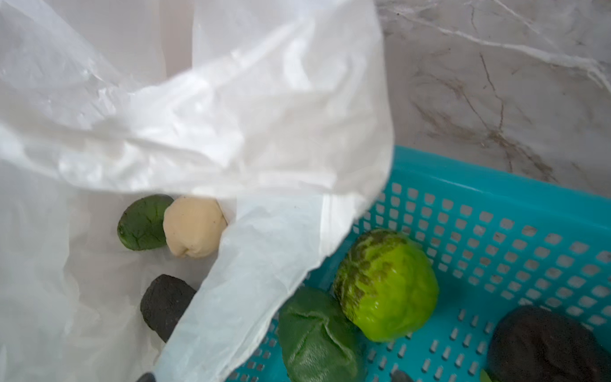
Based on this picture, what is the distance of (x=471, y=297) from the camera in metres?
0.24

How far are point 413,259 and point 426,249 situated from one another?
39 mm

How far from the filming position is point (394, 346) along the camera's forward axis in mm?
241

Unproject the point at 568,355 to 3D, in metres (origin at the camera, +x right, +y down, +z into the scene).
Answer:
(0.144, 0.086, 0.175)

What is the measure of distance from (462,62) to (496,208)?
0.746ft

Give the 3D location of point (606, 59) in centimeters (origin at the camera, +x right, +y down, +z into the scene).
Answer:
(26.6, -10.7, 30.9)

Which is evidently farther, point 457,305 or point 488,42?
point 488,42

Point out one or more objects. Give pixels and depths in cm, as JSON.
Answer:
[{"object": "dark brownish fruit", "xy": [546, 364], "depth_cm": 17.7}, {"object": "teal perforated basket", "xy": [546, 211], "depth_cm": 16.6}, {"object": "dark green fruit", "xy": [319, 354], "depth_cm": 19.8}, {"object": "bumpy light green fruit", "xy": [385, 285], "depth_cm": 20.0}]

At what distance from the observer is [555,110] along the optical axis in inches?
11.83

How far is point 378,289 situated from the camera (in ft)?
0.66

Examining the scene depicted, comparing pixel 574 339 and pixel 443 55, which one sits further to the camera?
pixel 443 55

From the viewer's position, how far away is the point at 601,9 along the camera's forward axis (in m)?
0.33

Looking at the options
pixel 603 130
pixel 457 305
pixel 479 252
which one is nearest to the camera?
pixel 479 252

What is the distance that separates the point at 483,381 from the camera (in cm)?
21.1

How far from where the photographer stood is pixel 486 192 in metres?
0.18

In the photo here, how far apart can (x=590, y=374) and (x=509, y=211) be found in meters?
0.09

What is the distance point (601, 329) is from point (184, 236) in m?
0.31

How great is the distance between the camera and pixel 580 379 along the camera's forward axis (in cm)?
17.1
